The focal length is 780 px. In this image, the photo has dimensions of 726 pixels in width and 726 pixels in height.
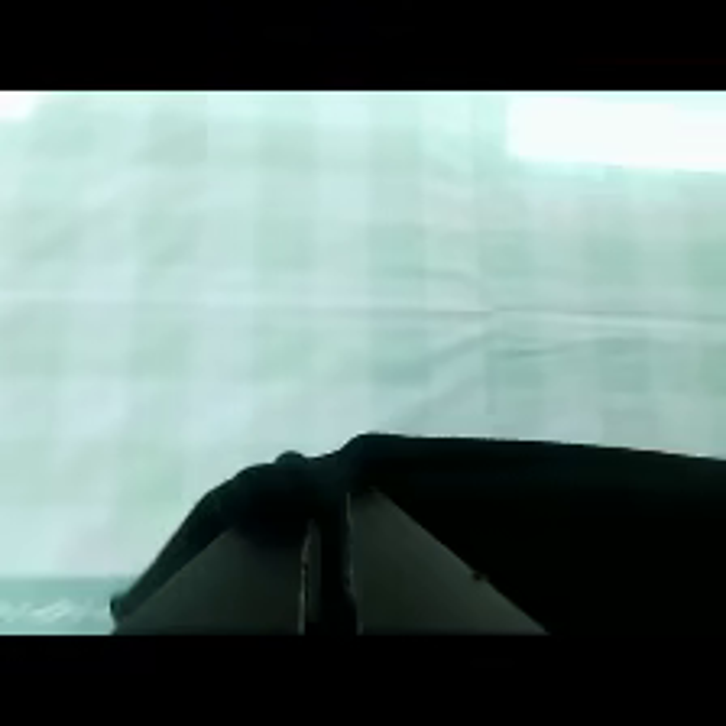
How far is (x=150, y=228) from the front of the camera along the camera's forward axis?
508 millimetres

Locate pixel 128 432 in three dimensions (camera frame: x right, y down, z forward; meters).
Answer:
(-0.126, 0.035, 0.468)

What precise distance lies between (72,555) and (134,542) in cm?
3.5

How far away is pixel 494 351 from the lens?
51.2 centimetres

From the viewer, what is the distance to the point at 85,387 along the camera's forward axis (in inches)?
18.63

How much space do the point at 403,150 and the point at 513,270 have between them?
0.114 metres

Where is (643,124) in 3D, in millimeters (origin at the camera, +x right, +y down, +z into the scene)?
(226, -186, 576)

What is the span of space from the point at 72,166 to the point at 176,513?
0.239 meters

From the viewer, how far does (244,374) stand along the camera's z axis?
48.8 cm

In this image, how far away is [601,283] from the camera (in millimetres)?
537

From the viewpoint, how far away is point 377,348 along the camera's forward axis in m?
0.501

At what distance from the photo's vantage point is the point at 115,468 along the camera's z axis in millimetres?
461

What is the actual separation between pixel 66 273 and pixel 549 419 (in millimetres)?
321

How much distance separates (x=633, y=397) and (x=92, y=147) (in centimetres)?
39.5

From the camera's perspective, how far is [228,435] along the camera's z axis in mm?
474

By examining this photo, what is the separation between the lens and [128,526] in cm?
45.1

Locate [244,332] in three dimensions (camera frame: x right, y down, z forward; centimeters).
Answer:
(-6.0, -2.7, 49.7)

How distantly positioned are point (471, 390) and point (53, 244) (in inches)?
11.14
